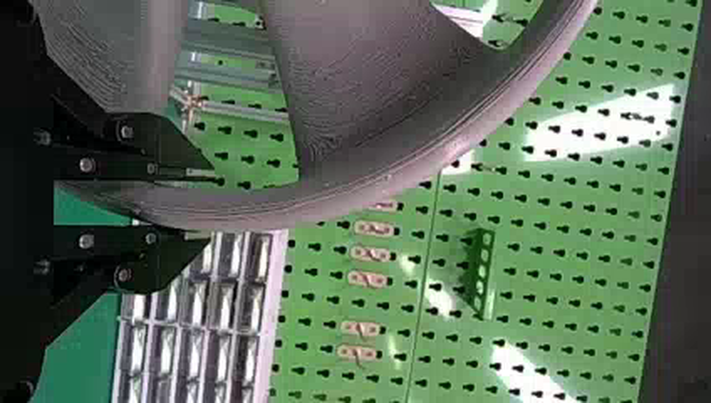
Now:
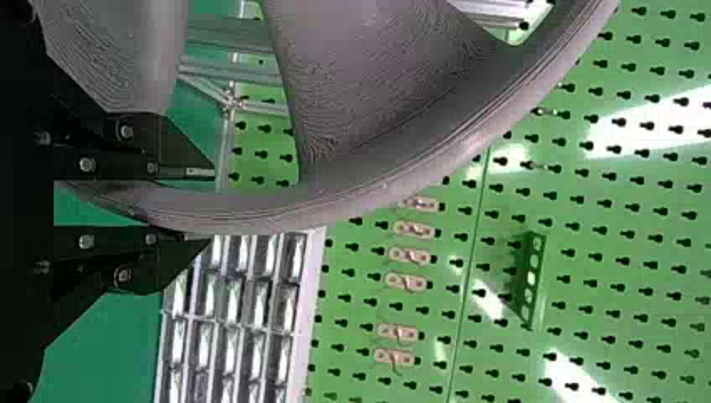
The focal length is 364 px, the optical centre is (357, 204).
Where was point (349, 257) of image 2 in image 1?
[312, 257]
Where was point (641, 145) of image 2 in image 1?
[572, 149]
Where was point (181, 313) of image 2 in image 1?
[142, 319]
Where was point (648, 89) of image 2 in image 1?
[577, 100]
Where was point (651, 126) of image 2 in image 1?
[580, 133]
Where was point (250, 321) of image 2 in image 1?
[216, 323]
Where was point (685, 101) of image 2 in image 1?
[606, 112]
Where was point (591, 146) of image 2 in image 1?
[531, 150]
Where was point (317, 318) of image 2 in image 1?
[281, 318]
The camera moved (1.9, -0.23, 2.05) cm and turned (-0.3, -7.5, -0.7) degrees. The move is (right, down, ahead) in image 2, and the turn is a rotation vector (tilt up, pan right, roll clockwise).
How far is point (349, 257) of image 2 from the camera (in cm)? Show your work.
Match in image 1: (312, 257)
Lens distortion: small
With the camera's turn undone = (312, 257) rotated by (0.3, 7.5, 0.7) degrees = (359, 254)
Parallax in x = 359 - 349 = 10 px
Pixels from centre = 359 - 357 = 2 px
Depth = (focal length * move right - pixels from centre * move ahead) / parallax = (364 * 1.9 - 2 * 2.05) / 10 = (691.6 - 4.1) / 10 = 687.5 / 10 = 68.8 cm
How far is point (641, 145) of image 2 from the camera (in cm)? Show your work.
Match in image 1: (572, 149)
Lens distortion: small
With the camera's turn undone = (572, 149) rotated by (0.3, 7.5, 0.7) degrees = (643, 145)
Parallax in x = 643 - 641 = 2 px, too small to triangulate
Depth: about 65.0 cm
